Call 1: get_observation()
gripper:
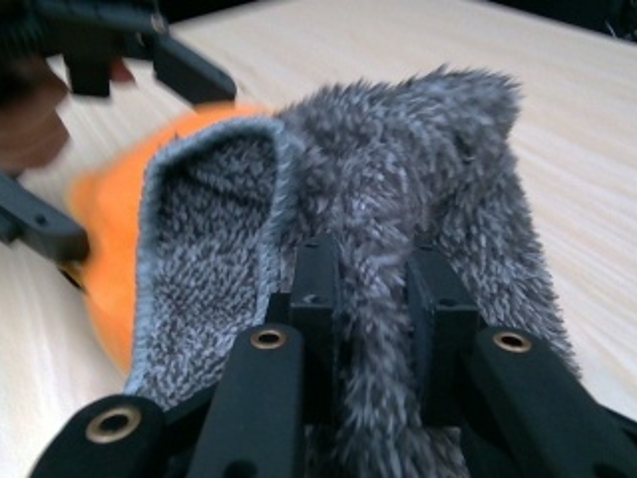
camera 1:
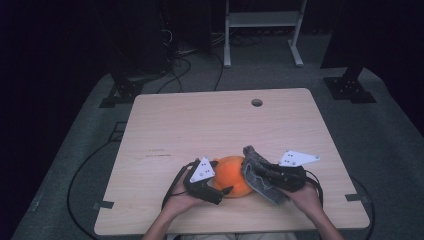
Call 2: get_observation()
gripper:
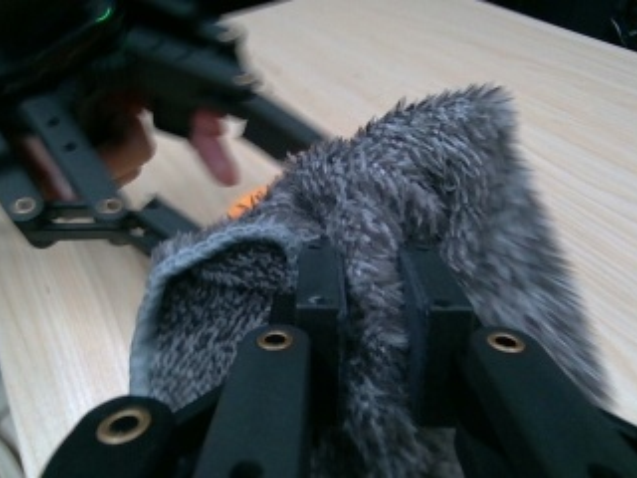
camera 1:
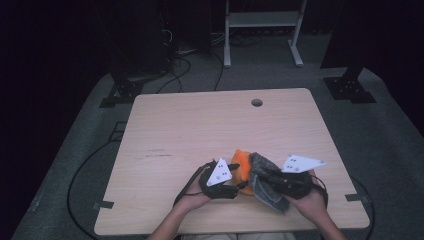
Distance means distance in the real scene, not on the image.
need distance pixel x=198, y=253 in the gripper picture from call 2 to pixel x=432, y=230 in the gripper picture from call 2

2.2 inches

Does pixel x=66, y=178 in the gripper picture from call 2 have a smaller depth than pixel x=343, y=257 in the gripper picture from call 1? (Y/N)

N

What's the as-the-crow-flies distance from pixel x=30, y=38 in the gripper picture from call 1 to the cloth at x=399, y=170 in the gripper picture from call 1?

6.4 inches

